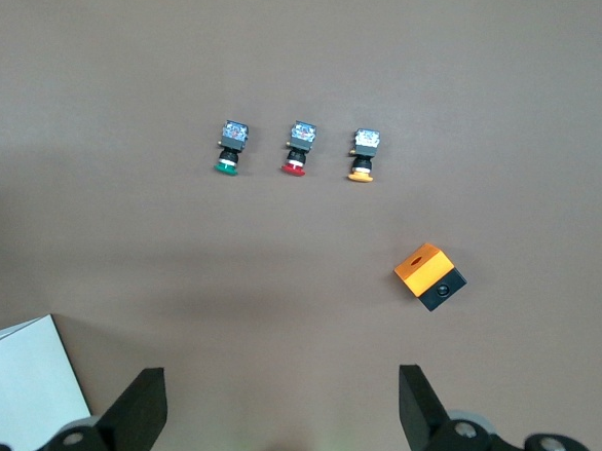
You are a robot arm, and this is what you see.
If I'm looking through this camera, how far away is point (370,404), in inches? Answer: 27.2 inches
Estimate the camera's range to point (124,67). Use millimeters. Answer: 630 millimeters
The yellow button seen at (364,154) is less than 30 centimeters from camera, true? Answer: Nope
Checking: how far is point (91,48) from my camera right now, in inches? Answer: 24.7 inches
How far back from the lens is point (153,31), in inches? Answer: 24.5 inches
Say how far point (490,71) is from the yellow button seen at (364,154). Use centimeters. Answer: 24.1 centimeters
